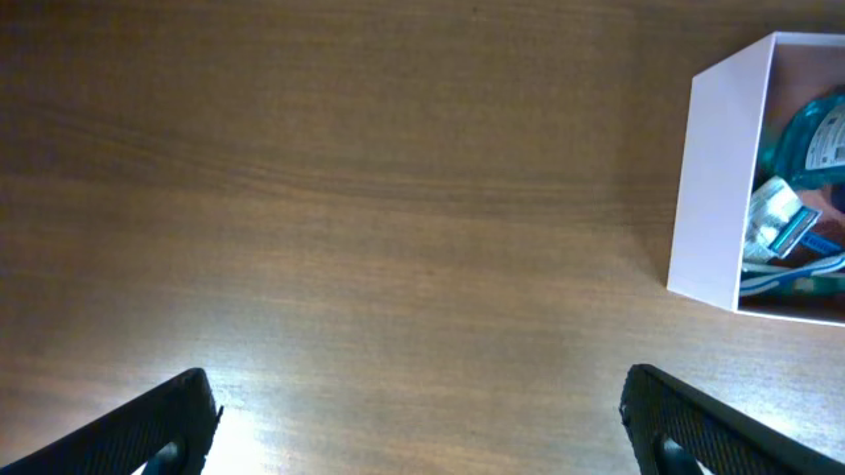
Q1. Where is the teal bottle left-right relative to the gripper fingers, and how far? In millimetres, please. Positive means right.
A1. +300

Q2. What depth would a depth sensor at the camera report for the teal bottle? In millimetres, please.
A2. 333

